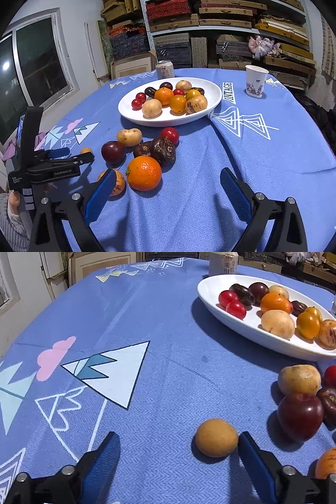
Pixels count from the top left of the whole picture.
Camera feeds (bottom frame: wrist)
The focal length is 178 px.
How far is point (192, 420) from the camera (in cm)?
13.8
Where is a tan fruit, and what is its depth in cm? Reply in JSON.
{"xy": [216, 441], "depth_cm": 10.6}
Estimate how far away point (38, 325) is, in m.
0.245
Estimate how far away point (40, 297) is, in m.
0.880
